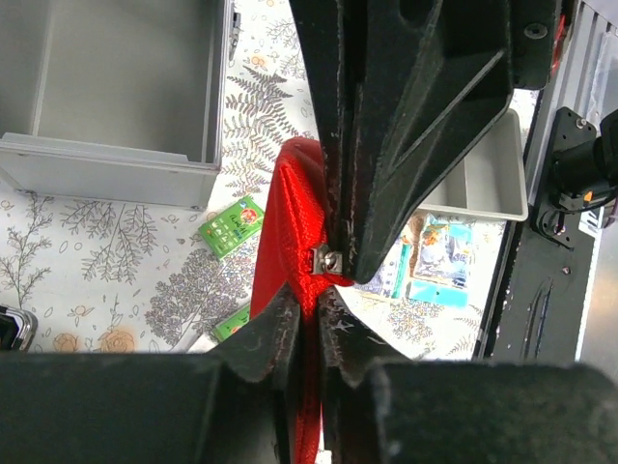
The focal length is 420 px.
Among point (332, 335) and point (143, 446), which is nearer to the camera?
point (143, 446)

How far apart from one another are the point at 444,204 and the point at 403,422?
487mm

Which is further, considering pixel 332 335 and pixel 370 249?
pixel 370 249

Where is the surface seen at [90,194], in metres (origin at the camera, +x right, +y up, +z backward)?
(-0.186, 0.032, -0.355)

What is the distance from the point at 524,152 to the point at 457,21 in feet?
1.67

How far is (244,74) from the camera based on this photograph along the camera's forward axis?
0.45 metres

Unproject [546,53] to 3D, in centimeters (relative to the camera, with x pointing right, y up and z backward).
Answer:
(6.8, 5.1, -11.8)

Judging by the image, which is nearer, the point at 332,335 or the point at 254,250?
the point at 332,335

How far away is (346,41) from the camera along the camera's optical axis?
0.10 metres

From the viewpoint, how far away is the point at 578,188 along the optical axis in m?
0.53

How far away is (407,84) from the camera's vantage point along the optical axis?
9.6 cm

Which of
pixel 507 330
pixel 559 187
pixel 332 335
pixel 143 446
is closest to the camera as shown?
pixel 143 446

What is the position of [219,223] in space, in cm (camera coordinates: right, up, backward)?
(-8.3, 0.7, -38.7)

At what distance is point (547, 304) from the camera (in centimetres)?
51.1

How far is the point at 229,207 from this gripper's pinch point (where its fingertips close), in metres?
0.26

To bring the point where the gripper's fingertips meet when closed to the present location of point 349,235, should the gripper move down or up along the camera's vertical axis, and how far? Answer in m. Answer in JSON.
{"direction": "up", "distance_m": 0.019}

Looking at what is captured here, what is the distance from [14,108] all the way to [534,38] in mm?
366

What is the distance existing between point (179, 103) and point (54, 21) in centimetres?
13.2

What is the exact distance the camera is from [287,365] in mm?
74

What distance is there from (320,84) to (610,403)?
0.312 ft

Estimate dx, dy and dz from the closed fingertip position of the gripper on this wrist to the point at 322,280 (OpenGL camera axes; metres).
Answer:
(0.004, 0.006, 0.027)

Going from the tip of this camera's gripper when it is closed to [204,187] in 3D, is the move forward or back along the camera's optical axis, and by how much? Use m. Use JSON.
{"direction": "forward", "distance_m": 0.182}

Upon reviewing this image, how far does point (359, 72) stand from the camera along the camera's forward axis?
0.10 m

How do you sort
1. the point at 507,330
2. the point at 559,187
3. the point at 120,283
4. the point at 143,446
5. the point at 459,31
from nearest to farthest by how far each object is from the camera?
the point at 143,446 → the point at 459,31 → the point at 120,283 → the point at 507,330 → the point at 559,187

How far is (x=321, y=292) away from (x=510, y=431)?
0.09m

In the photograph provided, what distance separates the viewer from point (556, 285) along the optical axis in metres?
0.52

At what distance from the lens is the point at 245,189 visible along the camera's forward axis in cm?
42.2
